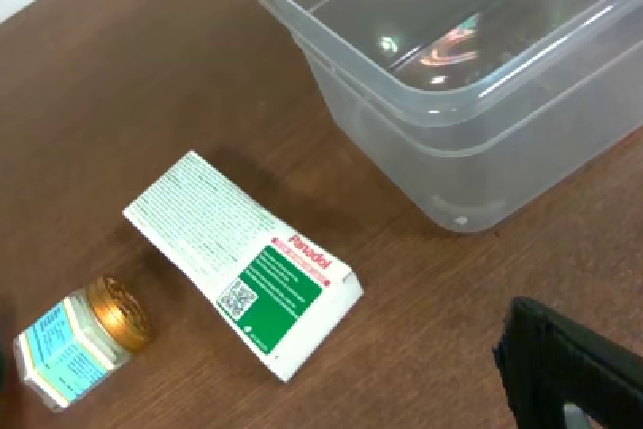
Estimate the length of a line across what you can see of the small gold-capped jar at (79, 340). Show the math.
Actual span ≈ 3.8 cm
Edges: (53, 308), (107, 375)
Span in the image = √((107 - 53)² + (375 - 308)²) = 86 px
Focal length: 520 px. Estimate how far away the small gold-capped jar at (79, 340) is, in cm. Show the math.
Depth = focal length · actual span / span in the image = 520 · 3.8 / 86 = 23.0 cm
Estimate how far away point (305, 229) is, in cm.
26.0
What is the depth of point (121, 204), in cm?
32.0
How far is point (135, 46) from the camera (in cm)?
43.2
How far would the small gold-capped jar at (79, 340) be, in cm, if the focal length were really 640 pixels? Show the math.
Depth = focal length · actual span / span in the image = 640 · 3.8 / 86 = 28.3 cm
